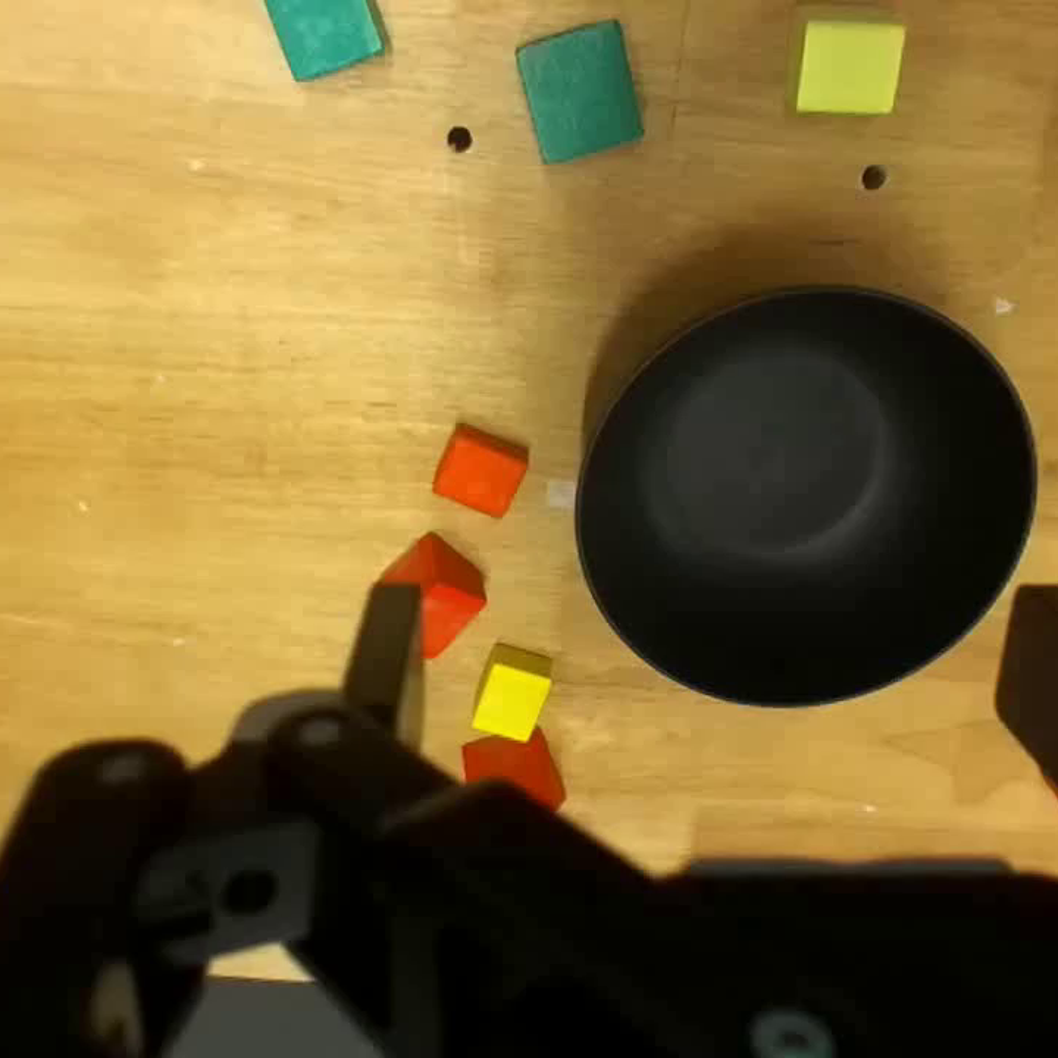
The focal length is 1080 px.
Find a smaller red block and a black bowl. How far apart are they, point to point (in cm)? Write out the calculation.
Smaller red block: at (484, 460), depth ≈ 44.8 cm
Black bowl: at (810, 460), depth ≈ 45.9 cm
Gap across the image ≈ 13.8 cm
Depth gap = 45.9 - 44.8 = 1.1 cm
Straight-line distance = √(gap across the image² + depth gap²) = √(13.8² + 1.1²) = 13.8 cm
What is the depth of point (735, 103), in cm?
40.5
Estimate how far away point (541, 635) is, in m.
0.503
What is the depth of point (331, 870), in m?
0.114
